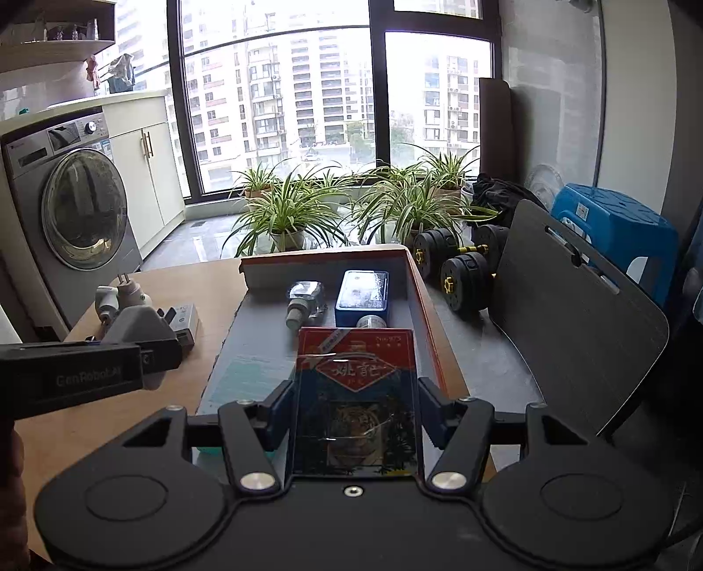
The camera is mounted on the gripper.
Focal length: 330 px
### What's the depth of the spot at column 538, row 184 in this frame?
1.31 m.

### Determine the additional camera distance of the spot at column 153, row 231 over the spot at column 541, row 279.
0.78 m.

### I need to know which of the spot at column 185, row 118 and the spot at column 432, row 373 is farther from the camera.
The spot at column 185, row 118.

### Guess how far the spot at column 293, row 462 is from the lens.
0.11 m.

